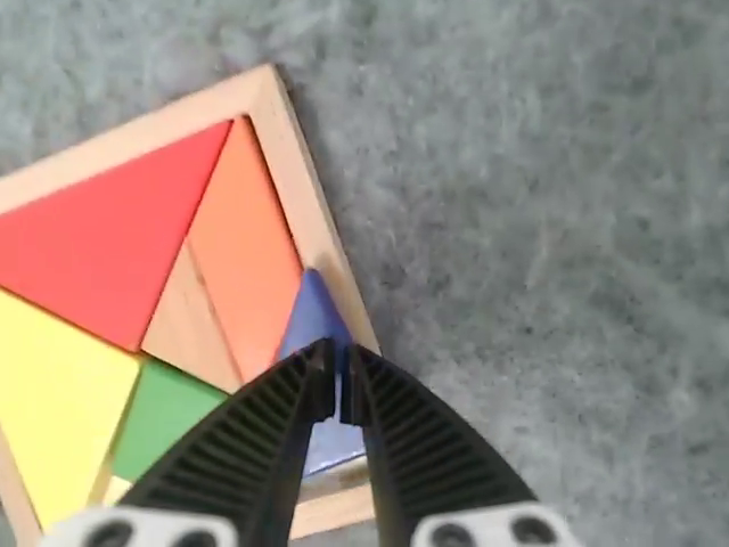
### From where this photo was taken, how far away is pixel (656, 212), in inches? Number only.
5.0

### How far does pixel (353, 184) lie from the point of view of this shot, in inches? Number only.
5.5

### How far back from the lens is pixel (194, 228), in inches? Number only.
5.8

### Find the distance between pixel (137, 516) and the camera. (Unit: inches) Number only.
2.9

